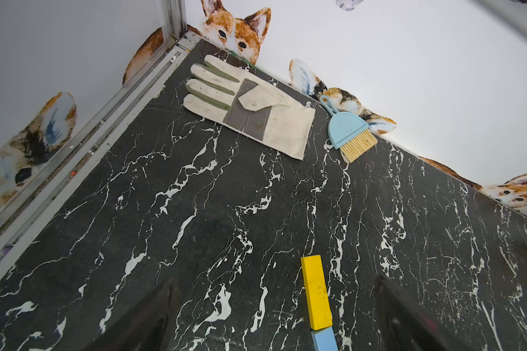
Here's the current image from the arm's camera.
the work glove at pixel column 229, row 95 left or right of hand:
left
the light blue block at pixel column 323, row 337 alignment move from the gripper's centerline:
right by 62 millimetres and down by 225 millimetres
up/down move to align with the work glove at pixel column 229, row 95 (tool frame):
up by 40 millimetres
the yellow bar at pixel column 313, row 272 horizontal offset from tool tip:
right by 53 millimetres
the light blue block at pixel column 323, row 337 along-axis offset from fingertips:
88 millimetres
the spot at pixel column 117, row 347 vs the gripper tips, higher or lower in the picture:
lower
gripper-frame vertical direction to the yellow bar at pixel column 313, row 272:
down
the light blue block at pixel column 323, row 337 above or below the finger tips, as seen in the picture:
below
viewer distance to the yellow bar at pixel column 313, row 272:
304 millimetres
